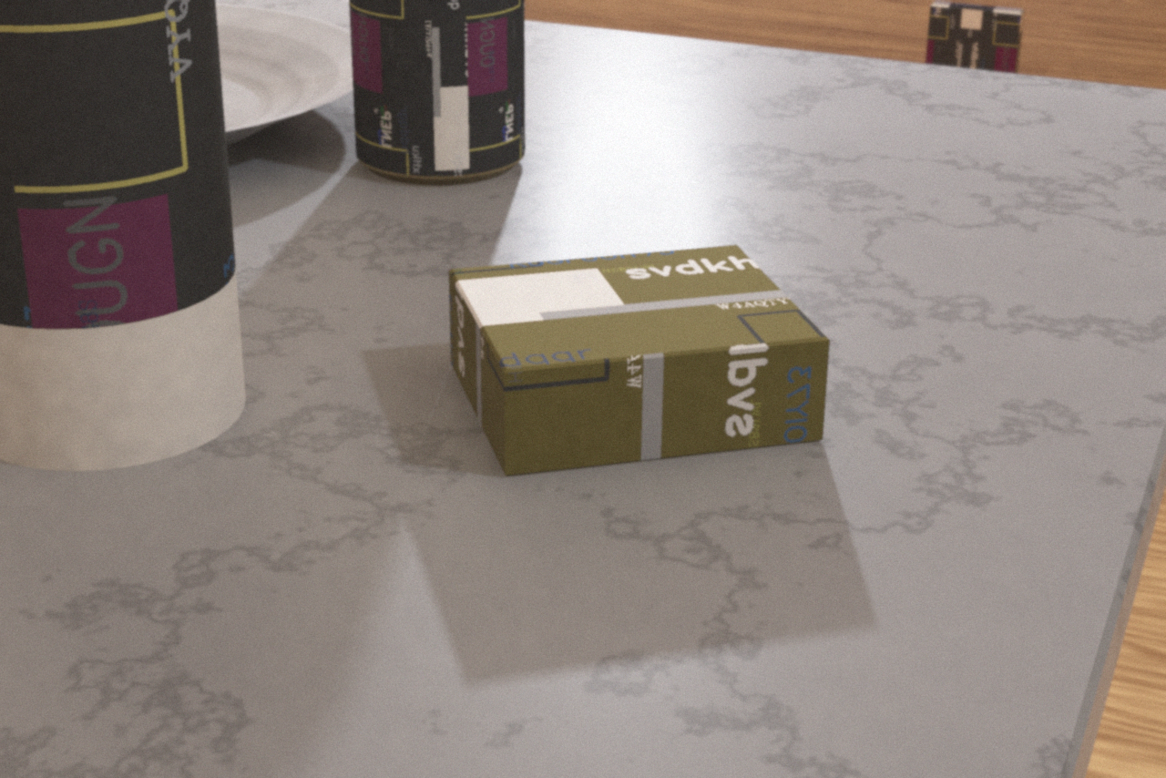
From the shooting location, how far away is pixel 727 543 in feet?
1.451

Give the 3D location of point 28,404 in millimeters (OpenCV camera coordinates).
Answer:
(-142, 4, 467)

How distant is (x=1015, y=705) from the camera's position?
1.251ft

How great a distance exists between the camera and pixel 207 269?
47.4 cm

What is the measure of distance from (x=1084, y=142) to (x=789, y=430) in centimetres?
31.8

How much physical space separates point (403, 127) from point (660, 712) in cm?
35.0

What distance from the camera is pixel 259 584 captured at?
42.3cm

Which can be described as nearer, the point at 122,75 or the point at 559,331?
the point at 122,75

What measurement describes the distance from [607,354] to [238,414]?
10.8cm

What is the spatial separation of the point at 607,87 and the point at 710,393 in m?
0.364

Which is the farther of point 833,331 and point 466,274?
point 833,331

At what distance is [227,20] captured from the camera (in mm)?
843

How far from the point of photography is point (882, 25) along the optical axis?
14.142 ft

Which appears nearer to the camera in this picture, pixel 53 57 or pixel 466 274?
pixel 53 57

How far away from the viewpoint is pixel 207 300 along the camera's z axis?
47.7 centimetres

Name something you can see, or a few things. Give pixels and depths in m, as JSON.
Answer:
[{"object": "box", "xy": [634, 358], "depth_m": 0.468}]

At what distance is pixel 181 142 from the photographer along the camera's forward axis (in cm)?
45.4

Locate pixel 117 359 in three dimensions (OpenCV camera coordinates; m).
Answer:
(-0.118, -0.008, 0.463)
